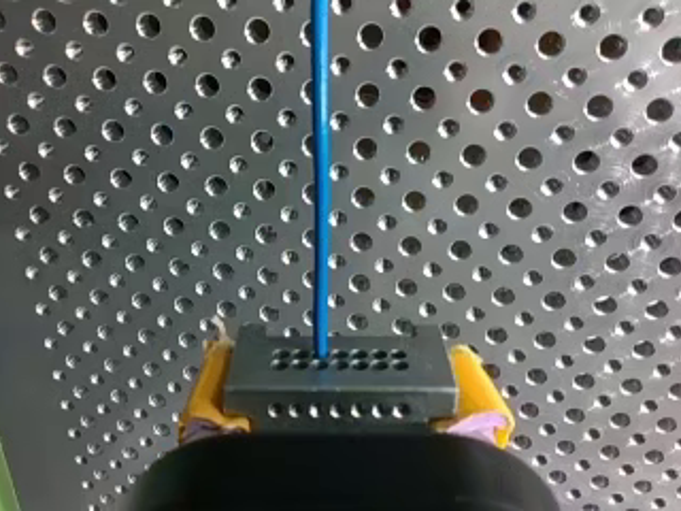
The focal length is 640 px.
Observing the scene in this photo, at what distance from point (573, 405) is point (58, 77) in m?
0.26

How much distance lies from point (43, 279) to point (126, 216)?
57 mm

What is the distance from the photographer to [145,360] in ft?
1.02

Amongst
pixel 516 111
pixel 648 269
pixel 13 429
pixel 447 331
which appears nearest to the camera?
pixel 516 111

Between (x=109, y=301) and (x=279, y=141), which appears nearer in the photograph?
(x=279, y=141)

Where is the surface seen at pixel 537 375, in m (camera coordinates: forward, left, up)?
(0.290, -0.089, -0.054)

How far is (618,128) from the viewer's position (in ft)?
0.75

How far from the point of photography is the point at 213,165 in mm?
256

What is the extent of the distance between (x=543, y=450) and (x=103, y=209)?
9.08 inches

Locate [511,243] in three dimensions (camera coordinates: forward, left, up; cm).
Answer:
(25.6, -6.8, 0.5)

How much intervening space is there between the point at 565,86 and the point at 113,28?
0.531 ft

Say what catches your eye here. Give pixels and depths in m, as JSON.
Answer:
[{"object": "perforated table", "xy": [567, 213], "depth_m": 0.250}]

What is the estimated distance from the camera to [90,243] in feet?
0.93

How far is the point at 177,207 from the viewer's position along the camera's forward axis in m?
0.27

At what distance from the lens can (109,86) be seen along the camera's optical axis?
25.0 centimetres

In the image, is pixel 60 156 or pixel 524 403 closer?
pixel 60 156

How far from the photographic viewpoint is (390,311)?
0.28 meters

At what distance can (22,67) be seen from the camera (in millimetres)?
246
